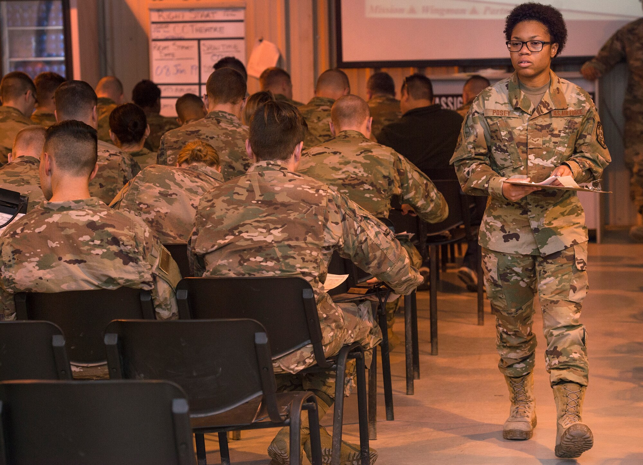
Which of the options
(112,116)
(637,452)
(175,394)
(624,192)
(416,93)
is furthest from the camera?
(624,192)

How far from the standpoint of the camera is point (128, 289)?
15.1ft

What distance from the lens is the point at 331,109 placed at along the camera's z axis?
8156 mm

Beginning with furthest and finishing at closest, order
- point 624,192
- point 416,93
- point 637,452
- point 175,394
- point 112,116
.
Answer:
point 624,192 → point 416,93 → point 112,116 → point 637,452 → point 175,394

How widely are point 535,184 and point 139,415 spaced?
2575mm

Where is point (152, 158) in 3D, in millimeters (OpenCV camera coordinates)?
(-1015, -447, 9336)

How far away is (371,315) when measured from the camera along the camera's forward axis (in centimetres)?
548

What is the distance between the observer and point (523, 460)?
569 cm

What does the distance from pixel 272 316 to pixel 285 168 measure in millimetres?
639

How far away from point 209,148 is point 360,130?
120 cm

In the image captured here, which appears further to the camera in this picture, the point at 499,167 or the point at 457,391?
the point at 457,391

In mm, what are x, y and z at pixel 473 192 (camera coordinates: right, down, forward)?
(594, -157, 6062)

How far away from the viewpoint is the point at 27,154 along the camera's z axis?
734 centimetres

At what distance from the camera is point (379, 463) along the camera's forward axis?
579 centimetres

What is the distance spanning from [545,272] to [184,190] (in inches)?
66.9

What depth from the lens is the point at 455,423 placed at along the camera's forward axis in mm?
6617

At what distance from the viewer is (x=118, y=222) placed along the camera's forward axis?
15.3 feet

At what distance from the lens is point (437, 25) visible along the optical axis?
52.4ft

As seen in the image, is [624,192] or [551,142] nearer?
[551,142]

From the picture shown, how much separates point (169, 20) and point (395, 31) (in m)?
2.36

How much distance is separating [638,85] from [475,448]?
9.91 metres

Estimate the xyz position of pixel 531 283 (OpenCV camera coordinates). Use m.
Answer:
(0.81, 0.20, 6.00)

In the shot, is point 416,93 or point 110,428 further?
point 416,93
